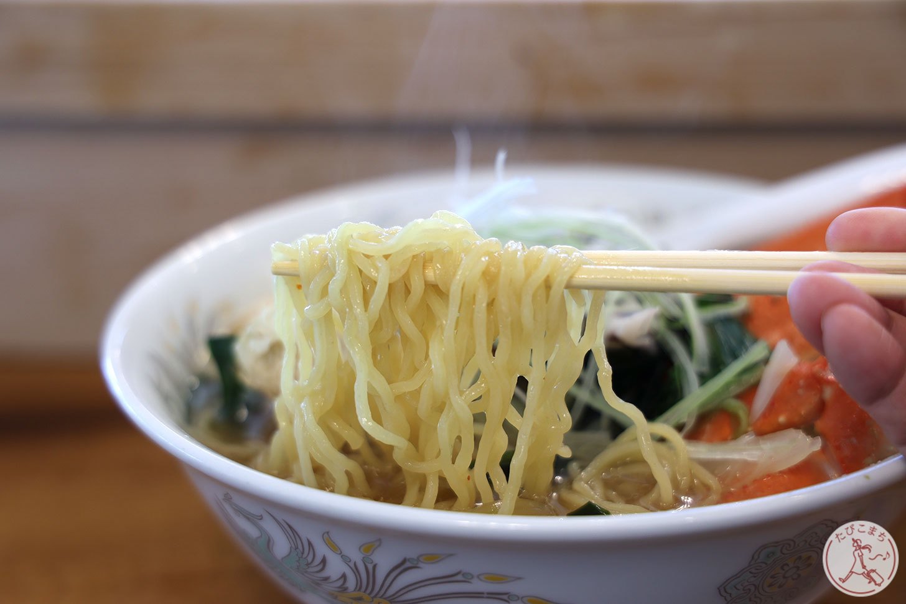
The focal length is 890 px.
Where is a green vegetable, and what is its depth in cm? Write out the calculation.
Location: (720, 385)
Opposite edges: (664, 423), (770, 351)
Apparent span = √((770 - 664)² + (423 - 351)²) = 128 px
Actual span ≈ 3.1 cm
Distance from the camera = focal length · actual span / apparent span = 890 · 3.1 / 128 = 21.6 cm
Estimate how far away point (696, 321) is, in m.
0.230
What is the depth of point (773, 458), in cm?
19.4
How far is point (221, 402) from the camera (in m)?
0.252
